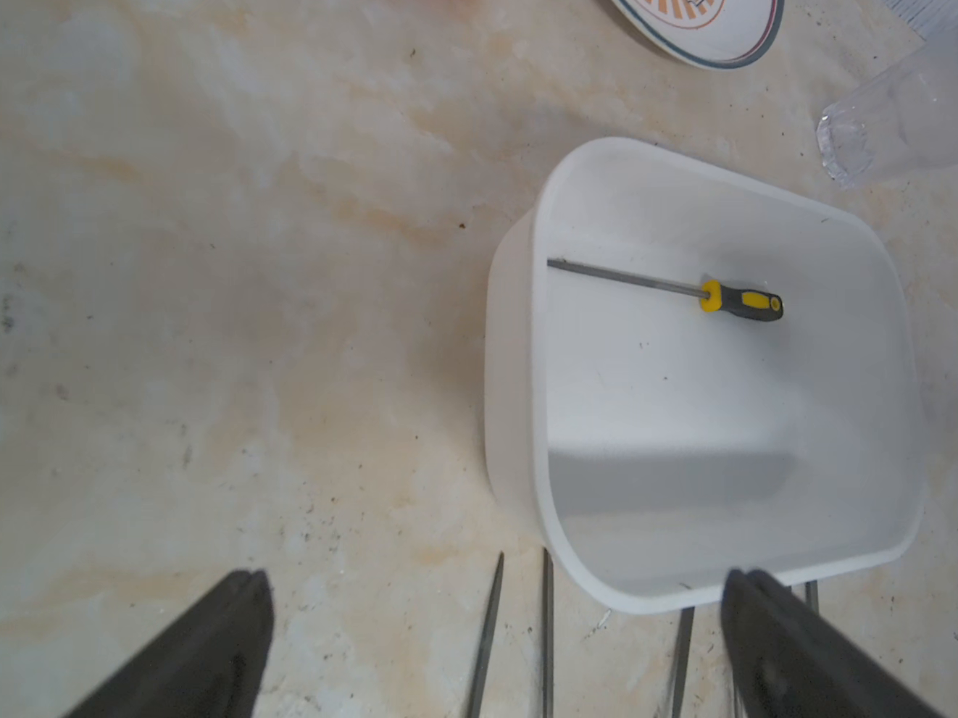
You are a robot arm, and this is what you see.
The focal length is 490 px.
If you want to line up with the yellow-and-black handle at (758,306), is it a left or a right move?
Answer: Right, no doubt.
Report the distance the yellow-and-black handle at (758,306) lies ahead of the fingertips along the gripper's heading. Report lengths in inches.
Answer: Approximately 7.4 in.
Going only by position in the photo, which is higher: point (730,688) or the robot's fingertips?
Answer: In the photo, the robot's fingertips appear higher than point (730,688).
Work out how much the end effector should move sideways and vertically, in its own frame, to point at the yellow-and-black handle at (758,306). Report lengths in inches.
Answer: Shift 6.5 in to the right and 1.7 in down.
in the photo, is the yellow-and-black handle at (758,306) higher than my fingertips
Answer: Yes.
